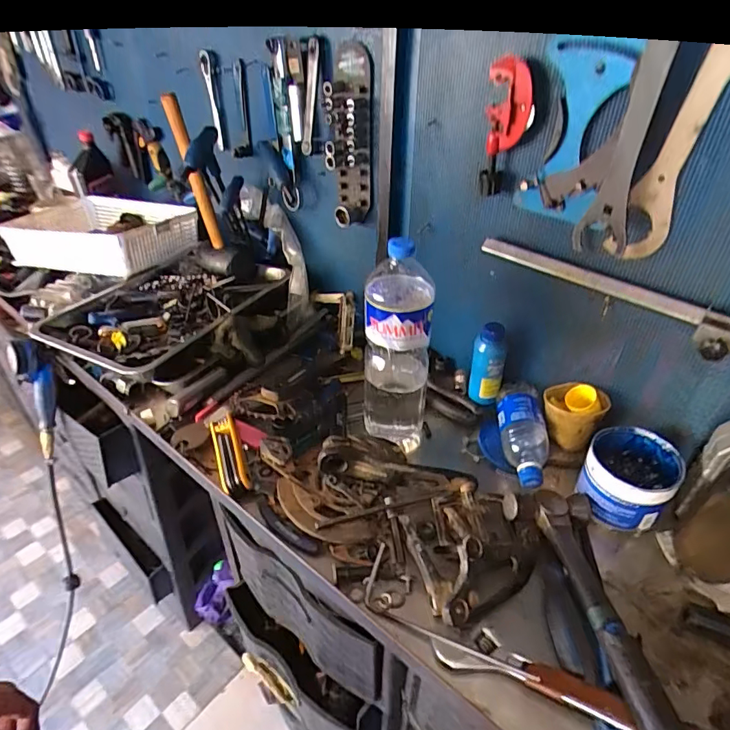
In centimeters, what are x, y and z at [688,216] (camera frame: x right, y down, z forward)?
(34.7, -15.9, 53.0)

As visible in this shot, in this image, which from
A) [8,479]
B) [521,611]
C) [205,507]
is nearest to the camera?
[521,611]

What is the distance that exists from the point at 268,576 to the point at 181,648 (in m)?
0.82

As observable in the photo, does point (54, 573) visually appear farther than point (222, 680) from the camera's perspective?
Yes

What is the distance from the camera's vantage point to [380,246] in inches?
33.53

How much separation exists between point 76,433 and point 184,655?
0.69 metres

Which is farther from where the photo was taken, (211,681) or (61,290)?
(211,681)

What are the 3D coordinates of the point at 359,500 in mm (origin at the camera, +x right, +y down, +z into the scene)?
(-7, 173, 631)

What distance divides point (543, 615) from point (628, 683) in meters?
0.12

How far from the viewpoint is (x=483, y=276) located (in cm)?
71.9

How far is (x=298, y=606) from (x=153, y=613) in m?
0.92

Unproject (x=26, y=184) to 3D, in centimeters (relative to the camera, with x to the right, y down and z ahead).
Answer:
(-100.8, -53.8, 147.4)

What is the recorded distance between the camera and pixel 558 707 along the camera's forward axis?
18.37 inches

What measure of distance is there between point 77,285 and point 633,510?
1.01m

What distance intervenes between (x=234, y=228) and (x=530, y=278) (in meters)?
0.59

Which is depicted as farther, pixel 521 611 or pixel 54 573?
pixel 54 573

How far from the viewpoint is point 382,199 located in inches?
30.22

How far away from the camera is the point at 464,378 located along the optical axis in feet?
2.60

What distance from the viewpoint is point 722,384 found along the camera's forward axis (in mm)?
580

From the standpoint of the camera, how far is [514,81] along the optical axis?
0.55 metres

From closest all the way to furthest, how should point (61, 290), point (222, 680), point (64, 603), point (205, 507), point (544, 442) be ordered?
1. point (544, 442)
2. point (61, 290)
3. point (205, 507)
4. point (222, 680)
5. point (64, 603)

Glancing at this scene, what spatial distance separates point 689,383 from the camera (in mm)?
605

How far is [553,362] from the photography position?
2.341 ft
